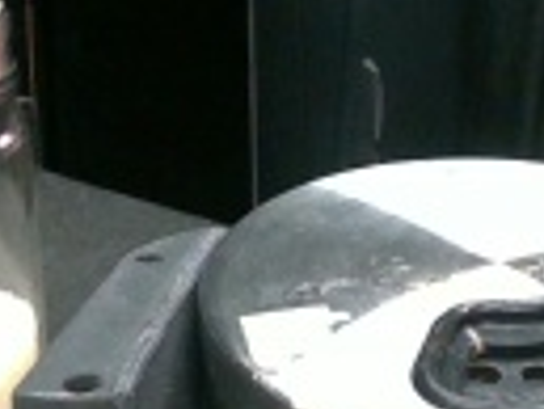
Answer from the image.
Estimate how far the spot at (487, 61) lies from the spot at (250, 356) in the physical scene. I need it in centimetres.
223
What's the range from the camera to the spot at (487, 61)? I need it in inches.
87
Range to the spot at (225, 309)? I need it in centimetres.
8
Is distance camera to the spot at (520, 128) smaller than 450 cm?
yes
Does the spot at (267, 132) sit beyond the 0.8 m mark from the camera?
yes
